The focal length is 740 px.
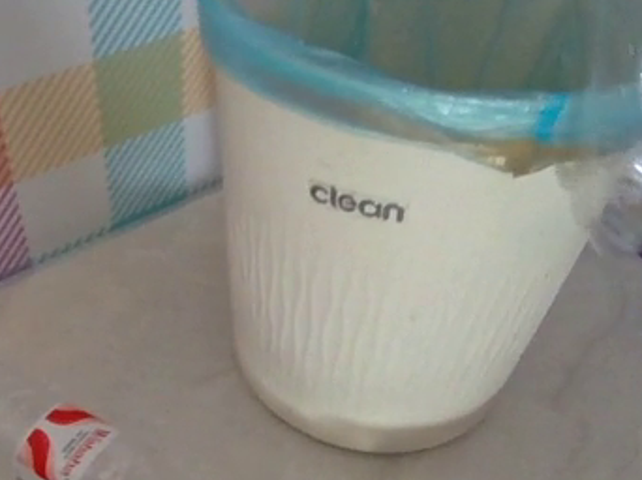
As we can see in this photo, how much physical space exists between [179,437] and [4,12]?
335mm

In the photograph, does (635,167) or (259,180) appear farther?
(259,180)

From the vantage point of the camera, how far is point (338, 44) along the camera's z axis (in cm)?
52.8

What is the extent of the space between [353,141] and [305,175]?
0.135 ft

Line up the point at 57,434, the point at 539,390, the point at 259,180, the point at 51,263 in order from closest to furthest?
the point at 259,180
the point at 57,434
the point at 539,390
the point at 51,263

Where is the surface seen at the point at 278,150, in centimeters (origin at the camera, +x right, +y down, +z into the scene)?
(-2.3, -4.6, 38.5)

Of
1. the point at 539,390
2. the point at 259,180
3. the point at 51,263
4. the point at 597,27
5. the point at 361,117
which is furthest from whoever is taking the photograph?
the point at 51,263

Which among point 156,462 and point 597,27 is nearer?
point 597,27

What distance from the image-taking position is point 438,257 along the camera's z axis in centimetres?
39.5

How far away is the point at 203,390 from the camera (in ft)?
1.84

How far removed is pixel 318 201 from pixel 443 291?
0.289ft

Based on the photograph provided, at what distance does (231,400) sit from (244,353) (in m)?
0.04

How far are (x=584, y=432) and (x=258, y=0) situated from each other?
397 mm

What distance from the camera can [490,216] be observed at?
1.233ft

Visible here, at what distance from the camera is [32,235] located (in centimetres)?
64.1

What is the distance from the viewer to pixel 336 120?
13.64 inches

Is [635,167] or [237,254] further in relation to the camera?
[237,254]

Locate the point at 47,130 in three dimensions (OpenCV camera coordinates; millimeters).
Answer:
(-227, -92, 594)

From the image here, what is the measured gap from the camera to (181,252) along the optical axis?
67.3cm

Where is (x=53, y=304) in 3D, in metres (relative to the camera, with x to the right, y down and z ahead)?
(-0.228, 0.055, 0.605)

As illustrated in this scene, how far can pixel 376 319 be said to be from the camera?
0.44 m

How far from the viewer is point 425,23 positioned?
0.54 m

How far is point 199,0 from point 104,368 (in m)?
0.31
